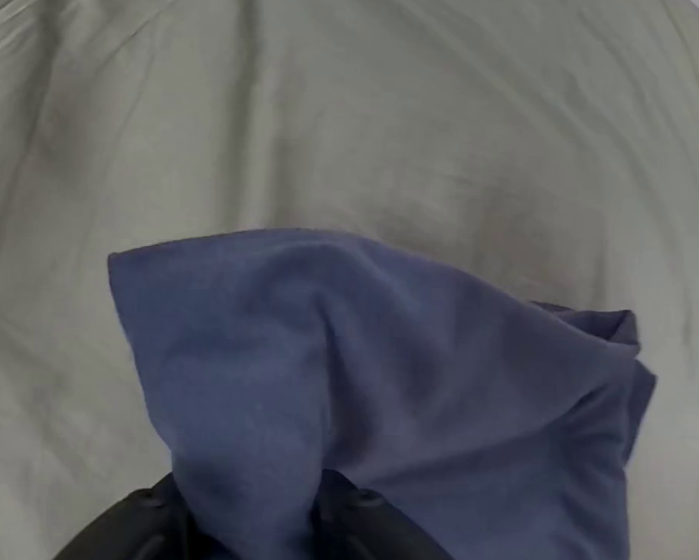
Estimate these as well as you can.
**Can you tell how far the surface at column 279, row 476 is from the camera?**
9.3 cm.

**Estimate the distance from the camera to the surface at column 528, row 181.**
25.3 cm.

**Tell me the distance from the viewpoint to the surface at column 20, row 4.**
18.6 cm.

**Please estimate how far the surface at column 20, row 4 lies from the surface at column 78, row 273.**
20.2 cm.

**does the camera sit more than 30 cm from the surface at column 78, row 273**
Nope.

